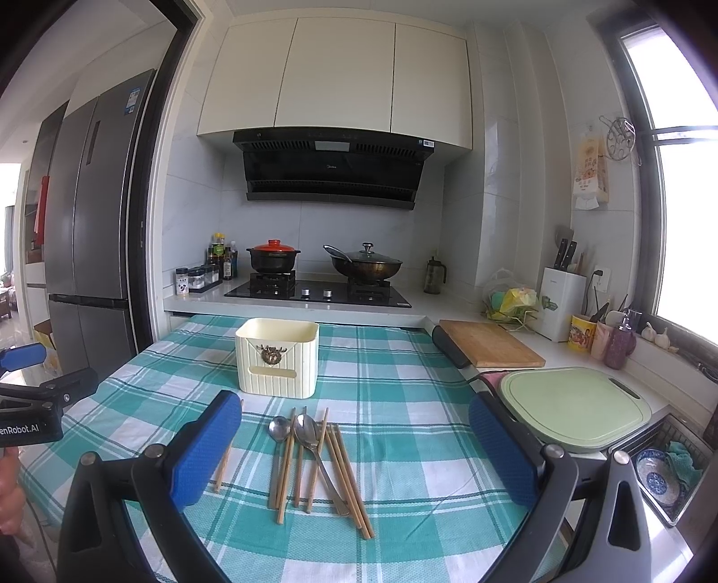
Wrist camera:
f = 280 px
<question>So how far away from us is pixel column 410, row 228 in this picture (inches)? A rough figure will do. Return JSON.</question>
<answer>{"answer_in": 58}</answer>
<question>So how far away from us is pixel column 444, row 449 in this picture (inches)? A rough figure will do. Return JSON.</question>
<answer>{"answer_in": 16}</answer>
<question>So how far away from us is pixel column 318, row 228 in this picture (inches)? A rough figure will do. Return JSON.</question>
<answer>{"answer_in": 57}</answer>
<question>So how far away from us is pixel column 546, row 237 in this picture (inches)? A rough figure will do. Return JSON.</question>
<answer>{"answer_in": 33}</answer>
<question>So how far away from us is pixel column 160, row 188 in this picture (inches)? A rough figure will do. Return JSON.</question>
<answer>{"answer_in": 30}</answer>
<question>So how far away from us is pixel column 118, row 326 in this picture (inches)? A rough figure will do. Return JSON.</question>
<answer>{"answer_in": 34}</answer>
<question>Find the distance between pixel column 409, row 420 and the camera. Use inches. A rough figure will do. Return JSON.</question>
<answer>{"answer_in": 19}</answer>
